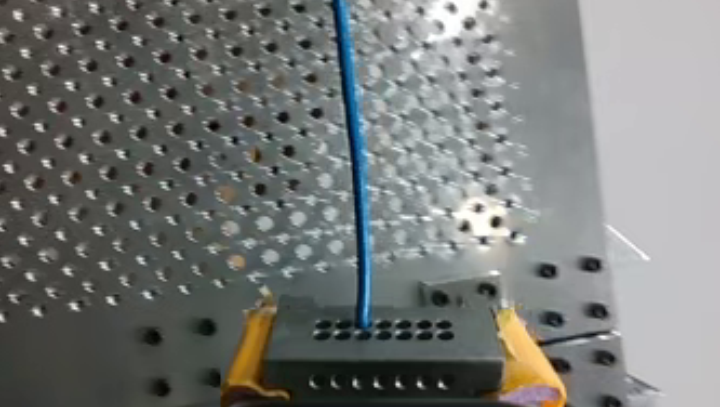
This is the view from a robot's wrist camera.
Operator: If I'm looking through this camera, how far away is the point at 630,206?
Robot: 0.436 meters
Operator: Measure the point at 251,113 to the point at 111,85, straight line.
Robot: 0.079 meters
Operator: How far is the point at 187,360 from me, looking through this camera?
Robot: 0.376 meters
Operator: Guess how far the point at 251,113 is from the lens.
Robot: 0.381 meters
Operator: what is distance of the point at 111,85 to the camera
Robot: 0.373 meters
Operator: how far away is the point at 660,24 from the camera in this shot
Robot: 0.433 meters
